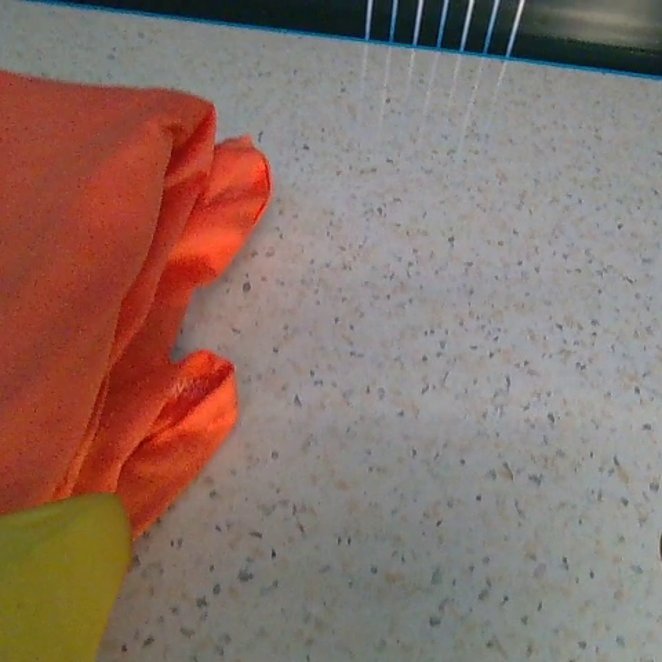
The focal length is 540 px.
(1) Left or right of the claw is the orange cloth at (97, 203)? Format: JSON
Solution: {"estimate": "left"}
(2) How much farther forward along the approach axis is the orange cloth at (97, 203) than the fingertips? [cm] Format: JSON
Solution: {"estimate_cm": 7.5}
